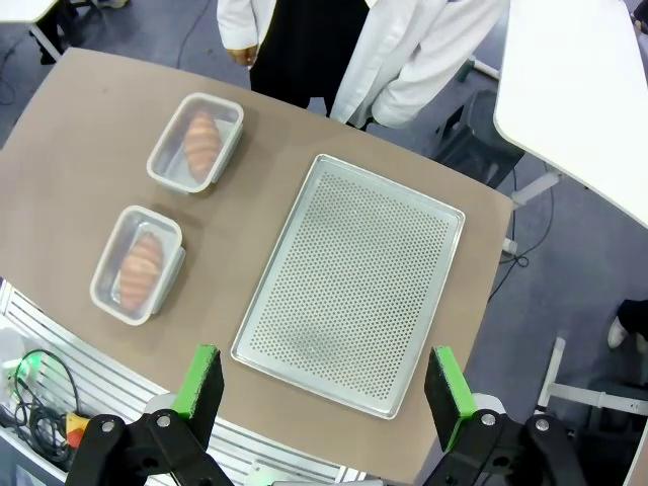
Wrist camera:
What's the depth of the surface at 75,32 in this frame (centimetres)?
around 173.5 centimetres
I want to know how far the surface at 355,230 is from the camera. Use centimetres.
around 66.1 centimetres
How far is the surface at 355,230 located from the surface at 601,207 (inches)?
around 72.5 inches
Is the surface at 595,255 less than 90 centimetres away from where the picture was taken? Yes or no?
no
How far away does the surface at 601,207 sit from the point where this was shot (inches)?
around 65.6 inches
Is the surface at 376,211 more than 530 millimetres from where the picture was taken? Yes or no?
yes
